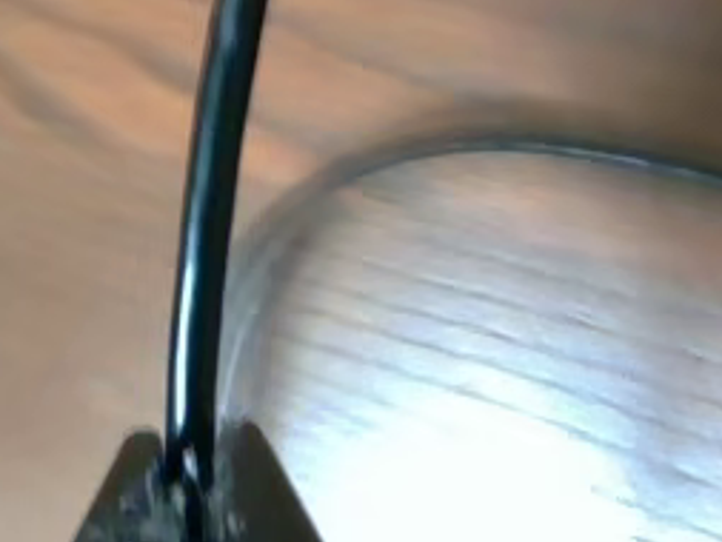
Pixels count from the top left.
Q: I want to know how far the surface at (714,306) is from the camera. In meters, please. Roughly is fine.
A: Estimated at 0.14 meters.
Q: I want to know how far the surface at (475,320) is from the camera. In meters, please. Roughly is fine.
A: Estimated at 0.16 meters.
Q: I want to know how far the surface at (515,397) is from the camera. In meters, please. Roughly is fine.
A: Estimated at 0.16 meters.
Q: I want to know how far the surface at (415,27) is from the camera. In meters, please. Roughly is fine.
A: Estimated at 0.16 meters.
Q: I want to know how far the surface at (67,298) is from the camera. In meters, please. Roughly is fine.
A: Estimated at 0.20 meters.
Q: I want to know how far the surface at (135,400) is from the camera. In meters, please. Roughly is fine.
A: Estimated at 0.19 meters.
